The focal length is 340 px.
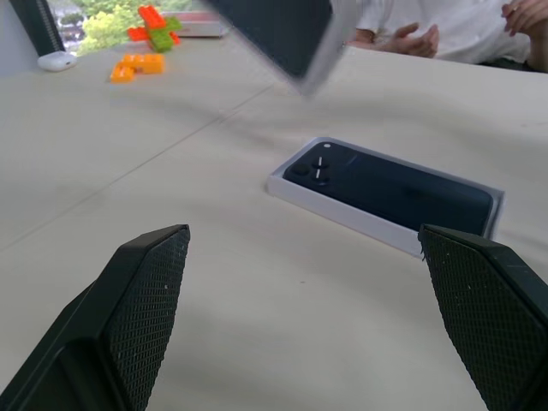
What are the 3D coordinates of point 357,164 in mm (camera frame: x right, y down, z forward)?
(70, -39, 290)

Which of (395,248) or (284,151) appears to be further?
(284,151)

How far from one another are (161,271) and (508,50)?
1114 mm

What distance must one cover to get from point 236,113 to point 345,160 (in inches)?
6.72

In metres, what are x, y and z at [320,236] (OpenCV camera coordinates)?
(0.033, 0.019, 0.247)

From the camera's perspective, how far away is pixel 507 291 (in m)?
0.07

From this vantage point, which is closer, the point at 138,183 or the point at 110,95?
the point at 138,183

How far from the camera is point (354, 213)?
247 millimetres

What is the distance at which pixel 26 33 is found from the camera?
2.251 feet

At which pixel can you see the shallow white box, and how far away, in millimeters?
[342,212], 252 millimeters

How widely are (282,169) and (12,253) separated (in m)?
0.21

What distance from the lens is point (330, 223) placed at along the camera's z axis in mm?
259

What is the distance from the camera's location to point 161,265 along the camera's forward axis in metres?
0.08

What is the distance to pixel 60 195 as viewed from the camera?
0.920 feet

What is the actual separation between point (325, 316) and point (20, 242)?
0.22 m

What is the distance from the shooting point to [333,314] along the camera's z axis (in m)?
0.19

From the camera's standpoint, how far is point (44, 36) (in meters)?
0.68

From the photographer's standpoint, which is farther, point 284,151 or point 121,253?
point 284,151
